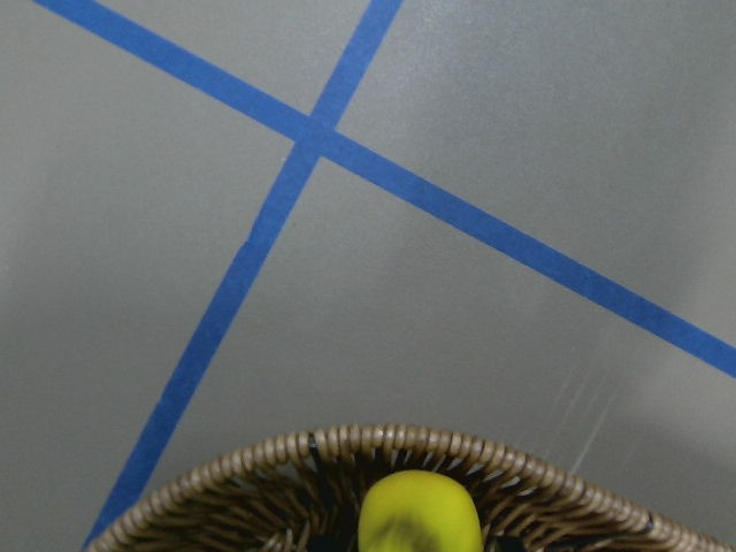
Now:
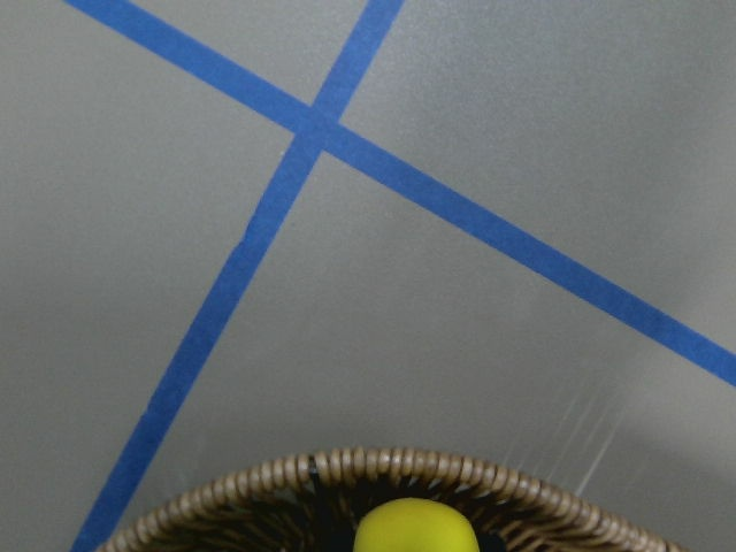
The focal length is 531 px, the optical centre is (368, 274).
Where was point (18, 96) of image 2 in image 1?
out of view
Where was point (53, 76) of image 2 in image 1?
out of view
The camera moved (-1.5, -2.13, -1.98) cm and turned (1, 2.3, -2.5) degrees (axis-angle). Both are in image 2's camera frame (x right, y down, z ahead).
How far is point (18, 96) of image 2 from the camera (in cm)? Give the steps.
Same point in image 1: out of view, so can't triangulate
Depth by eye ≈ 19.2 cm
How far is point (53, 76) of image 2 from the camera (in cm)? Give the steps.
Same point in image 1: out of view, so can't triangulate
Depth by eye ≈ 19.3 cm
